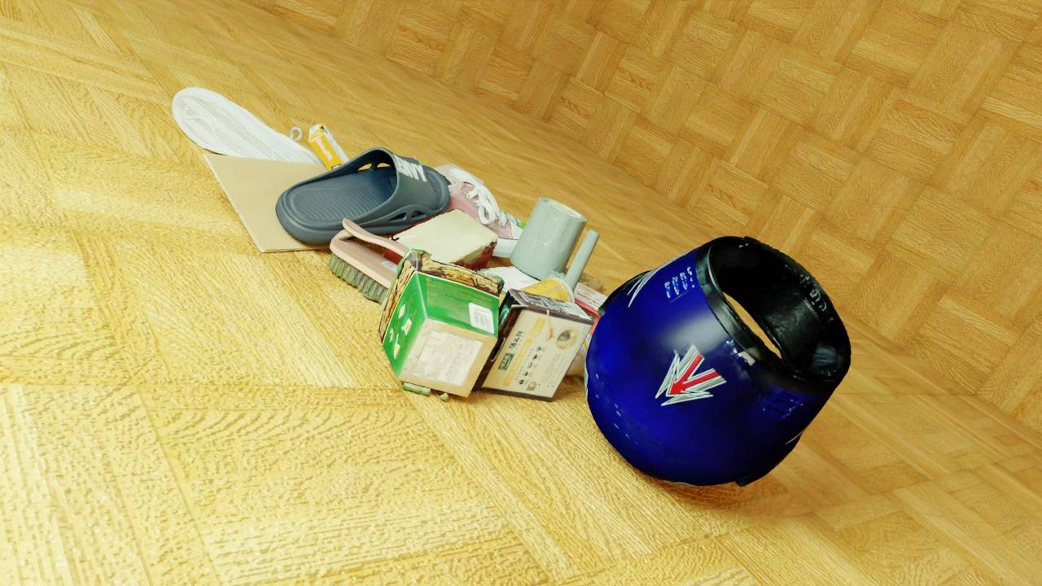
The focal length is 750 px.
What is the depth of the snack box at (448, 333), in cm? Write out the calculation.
Opposite edges: (462, 267), (416, 392)
Real size across the view ~ 13.9 cm
Size in the image = sqrt((462 - 416)**2 + (392 - 267)**2) = 133 px
Depth = focal length * real size / size in the image = 750 * 13.9 / 133 = 78.4 cm
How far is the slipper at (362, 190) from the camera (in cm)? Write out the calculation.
Opposite edges: (288, 233), (435, 169)
Real size across the view ~ 21.2 cm
Size in the image = sqrt((435 - 288)**2 + (233 - 169)**2) = 160 px
Depth = focal length * real size / size in the image = 750 * 21.2 / 160 = 99.4 cm
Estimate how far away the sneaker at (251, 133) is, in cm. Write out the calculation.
Opposite edges: (187, 88), (316, 163)
Real size across the view ~ 22.1 cm
Size in the image = sqrt((316 - 187)**2 + (163 - 88)**2) = 149 px
Depth = focal length * real size / size in the image = 750 * 22.1 / 149 = 111.2 cm
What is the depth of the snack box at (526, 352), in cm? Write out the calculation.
Opposite edges: (549, 298), (516, 396)
Real size across the view ~ 11.5 cm
Size in the image = sqrt((549 - 516)**2 + (396 - 298)**2) = 103 px
Depth = focal length * real size / size in the image = 750 * 11.5 / 103 = 83.7 cm
